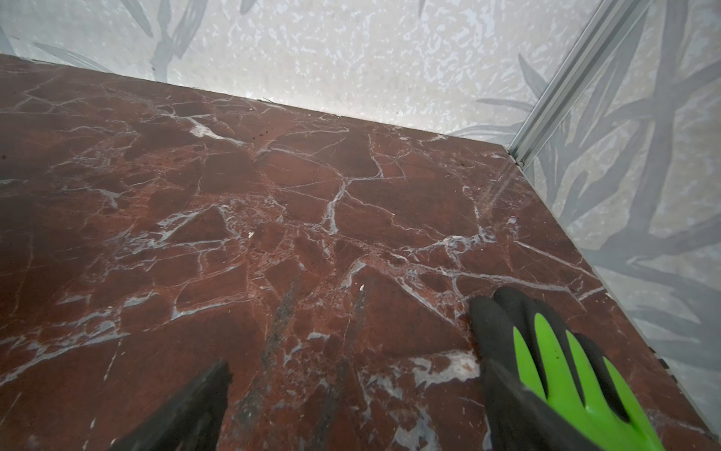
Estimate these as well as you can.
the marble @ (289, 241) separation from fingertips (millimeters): 140
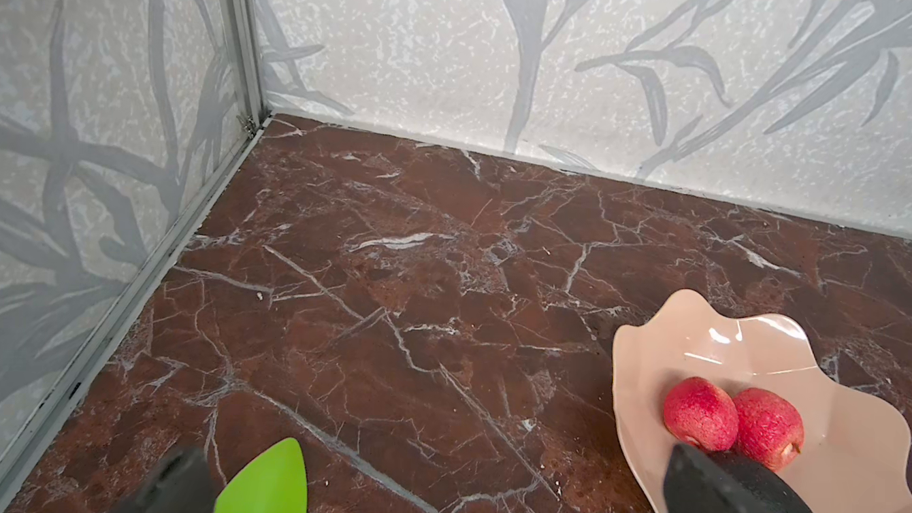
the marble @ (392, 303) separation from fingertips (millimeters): 384
